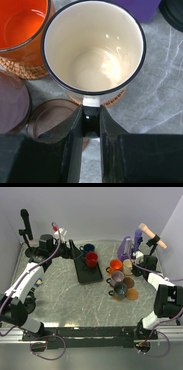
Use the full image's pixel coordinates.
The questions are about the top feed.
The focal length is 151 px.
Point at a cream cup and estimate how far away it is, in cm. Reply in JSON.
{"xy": [93, 49], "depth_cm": 17.1}
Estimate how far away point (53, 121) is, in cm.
21.3
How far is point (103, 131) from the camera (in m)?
0.085
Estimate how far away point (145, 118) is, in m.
0.228
